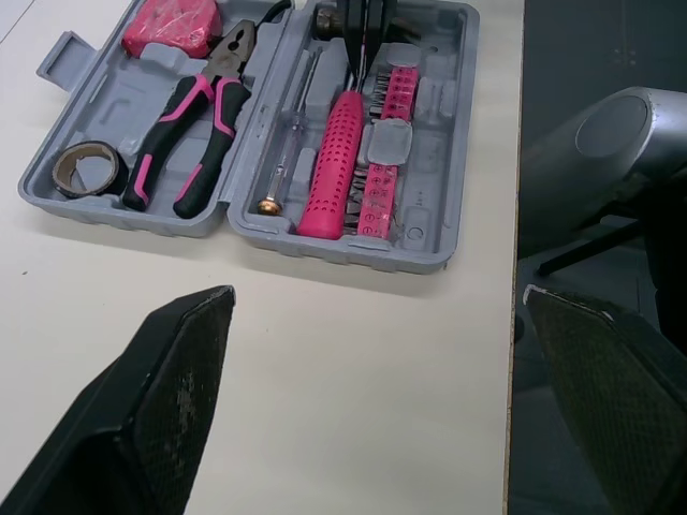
1. In three-dimensional space, how far apart are point (476,491) and point (670,172) (centimeters)?
28.5 cm.
2. Figure out whether point (670,172) or point (476,491) is nearer the camera.
Point (476,491).
3. Need depth of point (391,382) from the camera. Answer in centimeters.
19.7 cm.
4. Where along the depth axis is point (461,397), counting from the camera (centimeters)?
19.4 cm.
5. Point (408,444) and point (386,328): distance (centimeters)?
5.3 cm.
6. How much farther off is point (130,218) than point (408,444) (centimeters)?
4.2 cm.
7. Check whether the distance from the camera to point (386,328) exceeds 29 cm.
No.
8. Give the 3D distance separating point (391,382) and point (130,218). Answer in centimeters.
16.2 cm.
